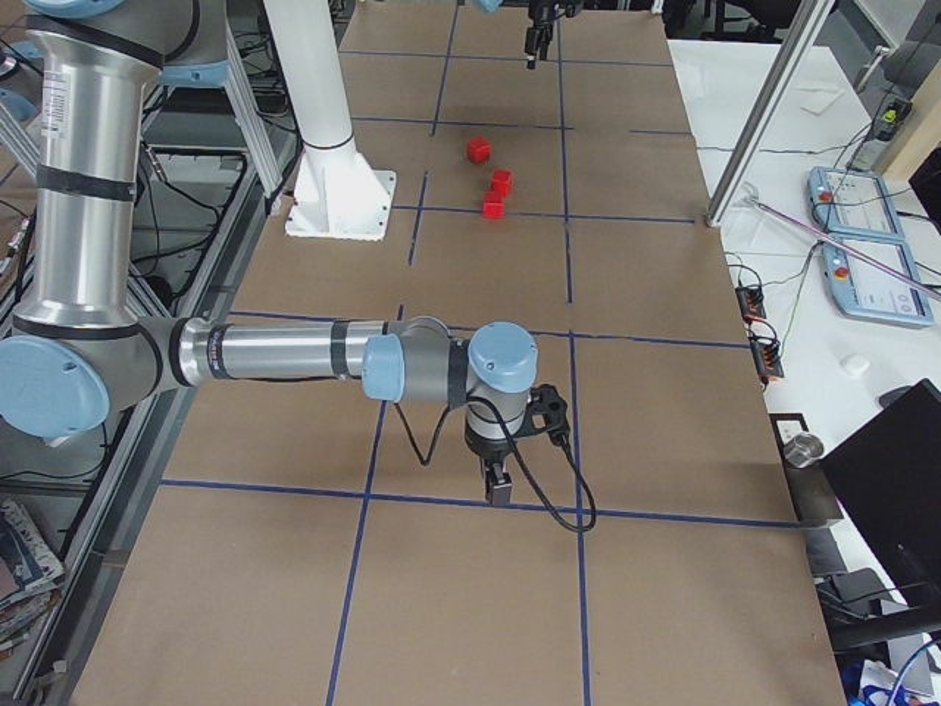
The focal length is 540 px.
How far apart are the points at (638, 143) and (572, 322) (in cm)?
73.5
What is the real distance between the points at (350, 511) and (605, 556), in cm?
46.7
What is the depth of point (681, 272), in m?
1.352
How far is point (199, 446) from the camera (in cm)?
108.2
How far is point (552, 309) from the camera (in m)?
1.279
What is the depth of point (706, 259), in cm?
137.3
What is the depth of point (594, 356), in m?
1.206
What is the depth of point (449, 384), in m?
0.596
